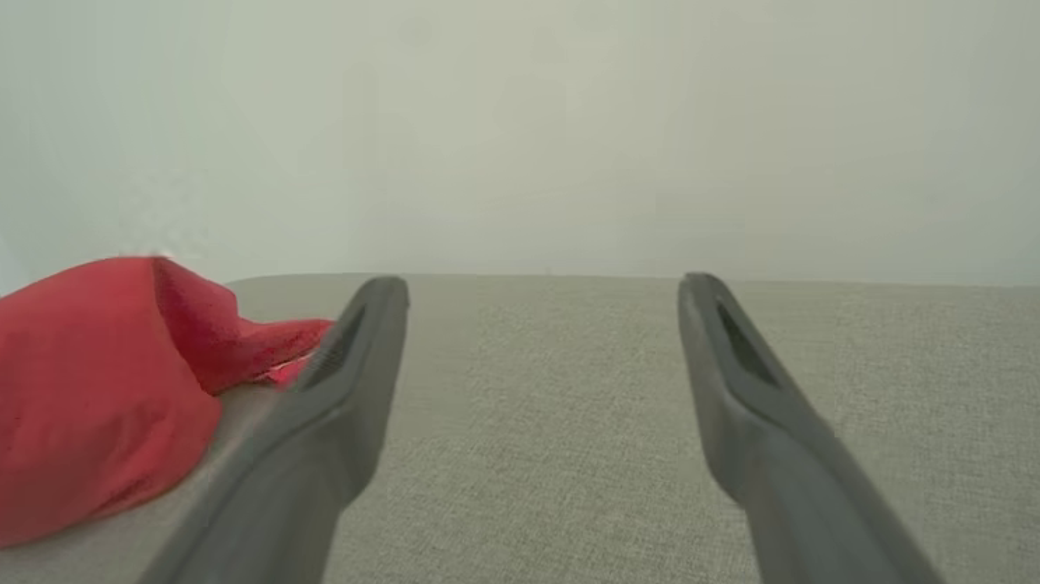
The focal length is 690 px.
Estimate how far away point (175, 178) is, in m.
0.760
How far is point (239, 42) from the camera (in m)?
0.638
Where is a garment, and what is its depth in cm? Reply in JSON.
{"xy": [35, 405], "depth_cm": 26.6}
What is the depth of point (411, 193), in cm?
61.6
